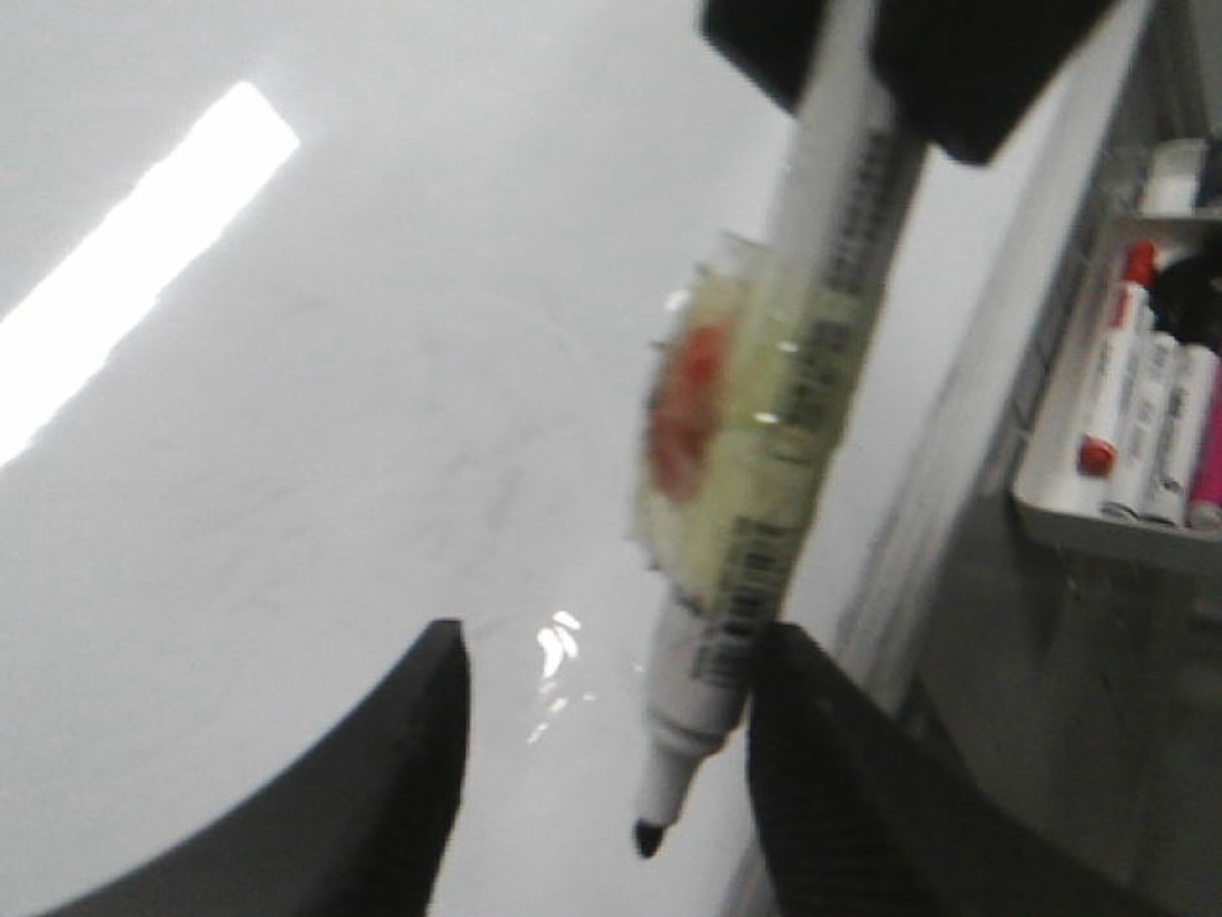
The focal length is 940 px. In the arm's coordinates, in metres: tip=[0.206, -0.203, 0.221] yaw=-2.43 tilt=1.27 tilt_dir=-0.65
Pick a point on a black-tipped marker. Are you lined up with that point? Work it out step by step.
Black-tipped marker: at (646, 831)
Going straight down, the gripper lands at: (661, 739)
Error right in the picture ≈ -0.013 m
Error up in the picture ≈ -0.001 m
Picture right, in the arm's axes = (cos(yaw), sin(yaw)) = (cos(-2.43), sin(-2.43)) = (-0.757, -0.653)
Picture up, in the arm's axes = (-sin(yaw), cos(yaw)) = (0.653, -0.757)
Move = error right · picture right + error up · picture up = -0.013 · (-0.757, -0.653) + (-0.001) · (0.653, -0.757) = (0.009, 0.009) m
Goal = tip + move = (0.206, -0.203) + (0.009, 0.009) = (0.215, -0.194) m
Distance to move = √(0.009² + 0.009²) = 0.013 m
Lined up (within 0.02 m)? 0.013 < 0.02, so yes
